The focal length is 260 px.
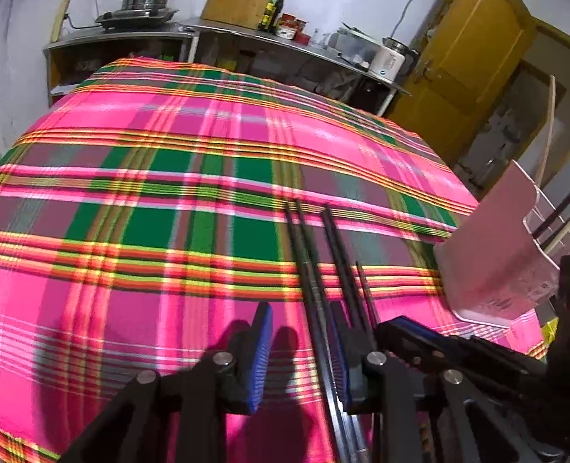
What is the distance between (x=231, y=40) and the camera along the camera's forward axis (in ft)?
3.436

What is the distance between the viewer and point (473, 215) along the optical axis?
21.1 centimetres

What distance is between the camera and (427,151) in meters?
0.513

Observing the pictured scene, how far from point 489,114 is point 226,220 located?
12.131ft

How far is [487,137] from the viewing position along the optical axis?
8.402 ft

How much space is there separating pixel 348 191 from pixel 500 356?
0.678ft

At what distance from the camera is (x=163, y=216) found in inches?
6.59

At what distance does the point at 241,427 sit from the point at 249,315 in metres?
0.065

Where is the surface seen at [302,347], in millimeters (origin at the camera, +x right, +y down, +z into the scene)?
(10, 68, 141)

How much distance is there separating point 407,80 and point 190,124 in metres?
1.395

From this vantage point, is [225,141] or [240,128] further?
[240,128]

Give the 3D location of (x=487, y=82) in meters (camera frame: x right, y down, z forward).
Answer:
(1.368, -1.062, 1.128)

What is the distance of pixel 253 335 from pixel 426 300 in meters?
0.175

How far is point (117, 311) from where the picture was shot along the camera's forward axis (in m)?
0.117

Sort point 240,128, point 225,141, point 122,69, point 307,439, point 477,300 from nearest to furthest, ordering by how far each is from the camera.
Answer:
point 307,439
point 477,300
point 225,141
point 240,128
point 122,69

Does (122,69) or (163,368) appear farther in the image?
(122,69)

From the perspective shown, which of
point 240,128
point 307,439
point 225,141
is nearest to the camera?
point 307,439

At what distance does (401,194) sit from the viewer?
0.297m

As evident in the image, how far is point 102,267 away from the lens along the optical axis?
128mm

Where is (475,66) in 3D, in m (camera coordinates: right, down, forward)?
(1.189, -1.081, 1.041)

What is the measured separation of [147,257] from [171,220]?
3.4cm

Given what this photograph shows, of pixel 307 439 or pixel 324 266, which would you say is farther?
pixel 324 266

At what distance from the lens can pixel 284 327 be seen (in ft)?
0.479
